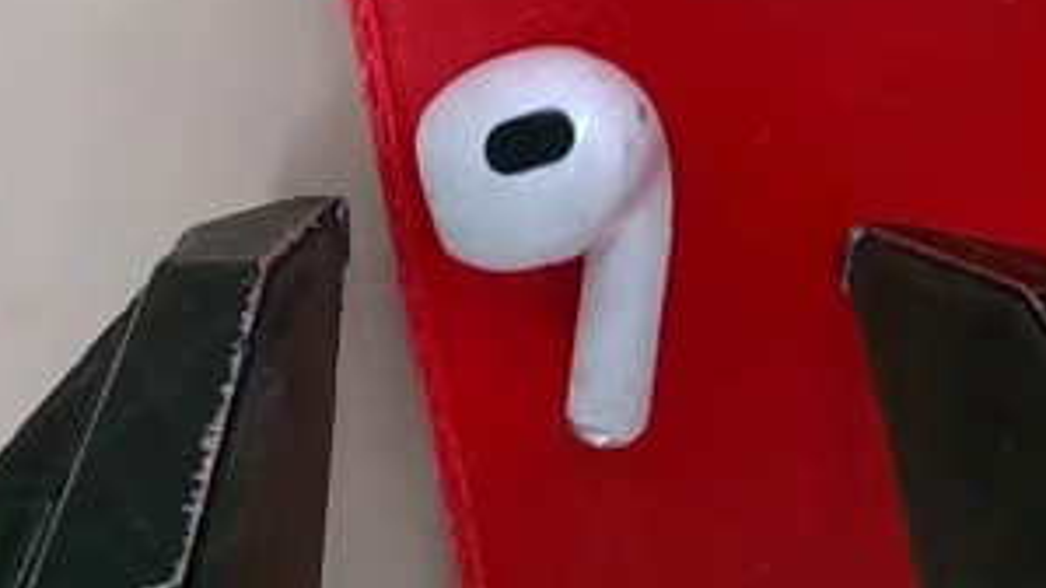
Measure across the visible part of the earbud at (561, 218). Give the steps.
Physical size ≈ 3.1 cm
Edge pixels: (507, 54), (634, 436)
Apparent size = √((634 − 507)² + (436 − 54)²) = 403 px
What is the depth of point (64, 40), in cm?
10.8
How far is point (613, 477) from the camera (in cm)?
11.0
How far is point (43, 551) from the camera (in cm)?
6.2
